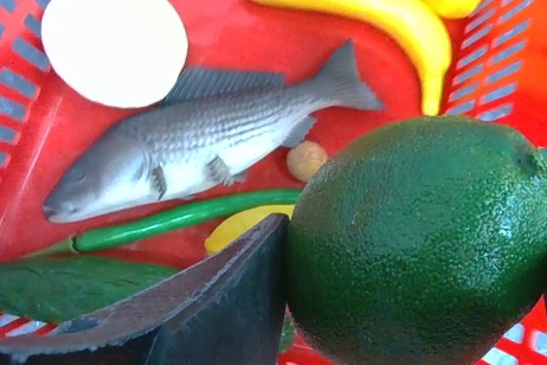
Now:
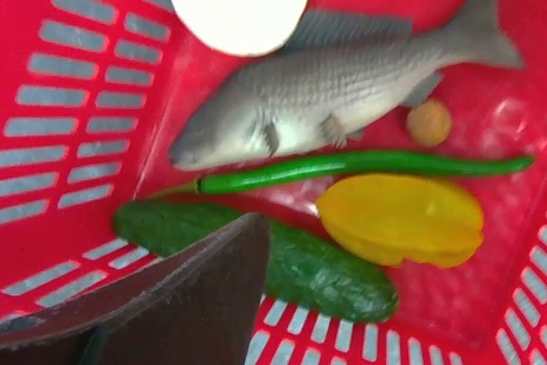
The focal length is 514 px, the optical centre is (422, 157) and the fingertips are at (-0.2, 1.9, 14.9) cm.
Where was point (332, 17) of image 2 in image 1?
[210, 73]
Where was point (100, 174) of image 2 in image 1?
out of view
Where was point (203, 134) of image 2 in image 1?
[85, 182]
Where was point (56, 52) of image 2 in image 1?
out of view
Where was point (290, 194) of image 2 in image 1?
[174, 242]
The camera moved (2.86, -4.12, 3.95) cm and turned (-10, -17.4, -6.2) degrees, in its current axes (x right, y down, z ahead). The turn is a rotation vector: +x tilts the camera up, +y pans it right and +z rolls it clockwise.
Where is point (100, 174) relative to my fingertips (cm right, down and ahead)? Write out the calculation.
In image 1: out of view, so can't triangulate
Depth ≈ 28.7 cm
Right of the camera ≈ -18.2 cm
Down from the camera ≈ 0.9 cm
From the fingertips = (right, down, depth) - fingertips = (-18.2, 0.9, 28.7) - (-0.2, 1.9, 14.9) = (-18.0, -1.0, 13.8) cm
Is that point where the fingertips would close? no
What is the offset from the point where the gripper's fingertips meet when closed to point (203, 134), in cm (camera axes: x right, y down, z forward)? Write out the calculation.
In image 1: (85, 182)
Lens distortion: small
With the camera's turn undone = (85, 182) rotated by (10, 17.4, 6.2) degrees = (278, 70)
Shift in x = 278 - 203 = 75 px
Pixels from centre = 278 - 422 = -144 px
Depth = (focal length * move right - pixels from centre * move ahead) / shift = (514 * 2.86 - (-144) * 3.95) / 75 = (1470.04 - (-568.8)) / 75 = 2038.84 / 75 = 27.2 cm
Right of the camera = (x - centre x) * depth / focal length = (203 - 422) * 27.2 / 514 = -11.6 cm
Down from the camera = (y - centre y) * depth / focal length = (134 - 157) * 27.2 / 514 = -1.2 cm
From the fingertips = (right, down, depth) - fingertips = (-11.6, -1.2, 27.2) - (-0.2, 1.9, 14.9) = (-11.4, -3.1, 12.3) cm
Is that point where the fingertips would close? no
